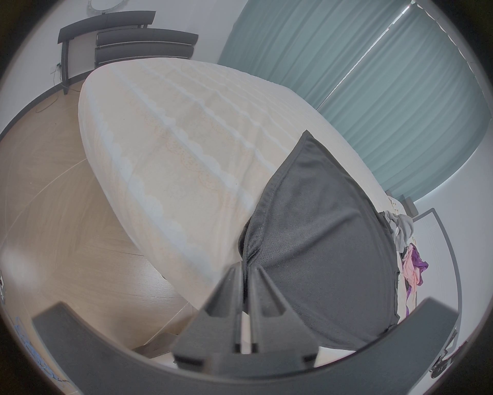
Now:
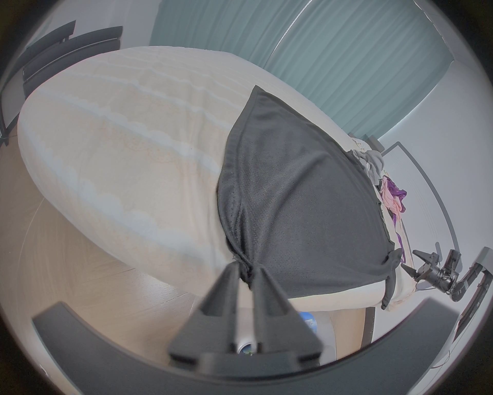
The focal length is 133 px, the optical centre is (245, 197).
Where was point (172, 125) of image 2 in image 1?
[225, 156]
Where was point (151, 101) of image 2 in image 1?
[212, 126]
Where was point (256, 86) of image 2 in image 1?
[306, 131]
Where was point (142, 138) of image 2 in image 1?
[196, 160]
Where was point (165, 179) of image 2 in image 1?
[206, 203]
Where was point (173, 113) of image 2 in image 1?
[228, 144]
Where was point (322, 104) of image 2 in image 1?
[365, 156]
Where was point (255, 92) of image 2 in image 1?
[304, 137]
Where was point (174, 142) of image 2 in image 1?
[223, 173]
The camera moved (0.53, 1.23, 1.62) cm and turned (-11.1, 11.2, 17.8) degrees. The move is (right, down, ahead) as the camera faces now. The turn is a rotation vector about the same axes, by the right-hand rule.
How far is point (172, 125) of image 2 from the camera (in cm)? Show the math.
In image 1: (225, 156)
Lens distortion: too large to triangulate
Depth by eye ≈ 12.2 cm
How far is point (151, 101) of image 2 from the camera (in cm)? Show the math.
In image 1: (212, 126)
Lens distortion: too large to triangulate
Depth by eye ≈ 12.4 cm
